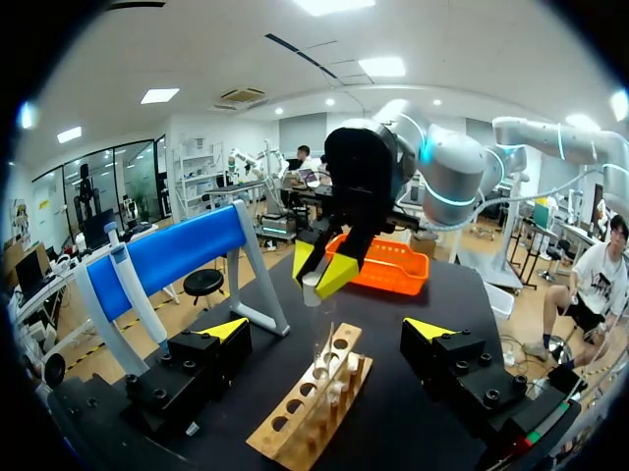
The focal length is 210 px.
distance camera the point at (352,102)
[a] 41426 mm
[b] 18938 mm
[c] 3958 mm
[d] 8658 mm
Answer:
[c]
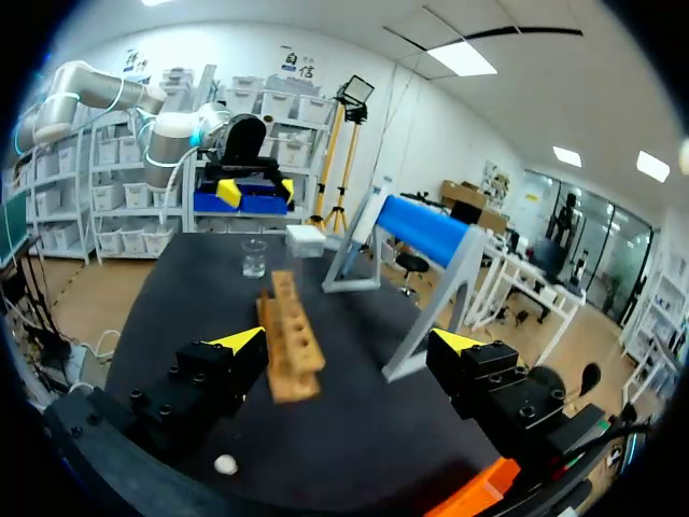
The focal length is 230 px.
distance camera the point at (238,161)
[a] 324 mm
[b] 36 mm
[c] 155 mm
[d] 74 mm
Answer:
[a]
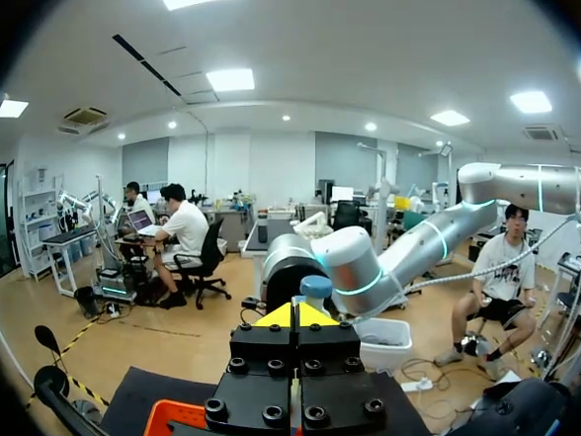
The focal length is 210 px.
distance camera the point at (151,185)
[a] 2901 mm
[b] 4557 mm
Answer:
[b]
